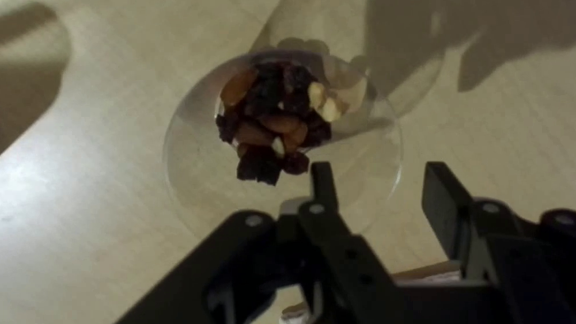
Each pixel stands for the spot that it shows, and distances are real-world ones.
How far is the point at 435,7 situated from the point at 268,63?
9.1cm

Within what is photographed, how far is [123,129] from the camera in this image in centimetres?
21.5

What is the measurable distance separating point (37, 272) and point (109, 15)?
0.484 ft

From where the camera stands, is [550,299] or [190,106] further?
[190,106]

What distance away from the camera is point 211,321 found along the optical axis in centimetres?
8.8

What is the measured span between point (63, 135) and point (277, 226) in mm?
143

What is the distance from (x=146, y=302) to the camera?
90 mm

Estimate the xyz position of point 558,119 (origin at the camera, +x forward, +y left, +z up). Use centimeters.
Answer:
(24.0, -15.8, 2.5)

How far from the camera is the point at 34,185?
22.2 centimetres

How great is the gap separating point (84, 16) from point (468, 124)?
203mm

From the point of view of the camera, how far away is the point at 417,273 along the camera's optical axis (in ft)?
0.89

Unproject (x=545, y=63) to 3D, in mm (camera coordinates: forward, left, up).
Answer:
(226, -142, 55)

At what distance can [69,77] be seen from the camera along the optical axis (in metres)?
0.20

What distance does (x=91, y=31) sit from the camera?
7.71 inches

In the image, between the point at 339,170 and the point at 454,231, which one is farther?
the point at 339,170

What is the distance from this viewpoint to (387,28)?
20.9 cm

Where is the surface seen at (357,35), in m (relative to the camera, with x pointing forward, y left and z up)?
(0.209, -0.035, 0.063)

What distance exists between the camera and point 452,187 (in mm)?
142

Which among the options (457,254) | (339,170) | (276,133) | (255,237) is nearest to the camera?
(255,237)

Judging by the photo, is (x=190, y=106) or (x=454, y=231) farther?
(x=190, y=106)

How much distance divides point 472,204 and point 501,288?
1.84 inches

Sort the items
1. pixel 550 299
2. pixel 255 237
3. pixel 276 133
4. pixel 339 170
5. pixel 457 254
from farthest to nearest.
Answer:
pixel 339 170, pixel 276 133, pixel 457 254, pixel 255 237, pixel 550 299

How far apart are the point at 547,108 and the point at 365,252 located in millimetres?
198
